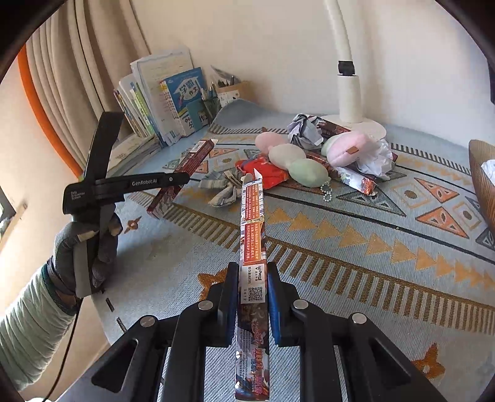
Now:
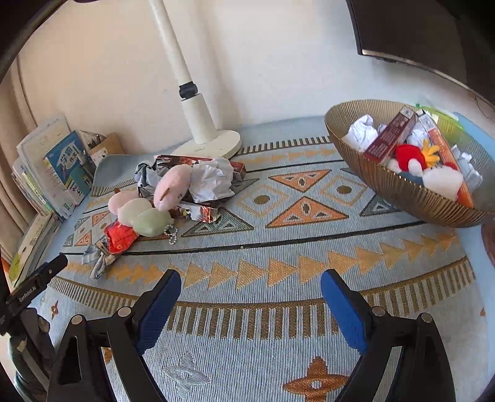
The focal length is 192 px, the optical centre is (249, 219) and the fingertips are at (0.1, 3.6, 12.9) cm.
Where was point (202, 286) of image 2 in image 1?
[359, 250]
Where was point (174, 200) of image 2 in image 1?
[350, 160]
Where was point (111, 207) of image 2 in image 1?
[261, 142]
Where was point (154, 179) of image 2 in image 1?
[313, 134]
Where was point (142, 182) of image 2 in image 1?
[299, 132]
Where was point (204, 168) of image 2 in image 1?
[379, 144]
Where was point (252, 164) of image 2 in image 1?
[399, 160]
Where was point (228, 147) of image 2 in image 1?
[378, 135]
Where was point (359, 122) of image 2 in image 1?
[490, 162]
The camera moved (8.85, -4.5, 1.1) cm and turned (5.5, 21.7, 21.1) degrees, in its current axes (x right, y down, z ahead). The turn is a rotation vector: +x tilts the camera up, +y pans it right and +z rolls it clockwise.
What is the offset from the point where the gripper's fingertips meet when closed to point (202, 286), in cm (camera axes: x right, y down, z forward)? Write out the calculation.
Match in image 1: (359, 250)
Lens distortion: too large to triangulate
Estimated depth ≈ 16.6 cm
Right of the camera ≈ -4.4 cm
Down from the camera ≈ 6.2 cm
Offset = (right, down, depth) − fingertips = (-4.4, 6.2, 16.6) − (0.1, 3.6, 12.9) = (-4.5, 2.6, 3.7) cm
Would closing now pinch that exact spot? no
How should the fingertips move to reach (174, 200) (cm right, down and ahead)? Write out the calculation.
Match in image 1: (350, 160)
Lens distortion: too large to triangulate
Estimated depth ≈ 18.9 cm
Right of the camera ≈ -7.8 cm
Down from the camera ≈ -2.0 cm
Offset = (right, down, depth) − fingertips = (-7.8, -2.0, 18.9) − (0.1, 3.6, 12.9) = (-7.9, -5.6, 6.0) cm
Would closing now pinch that exact spot? no
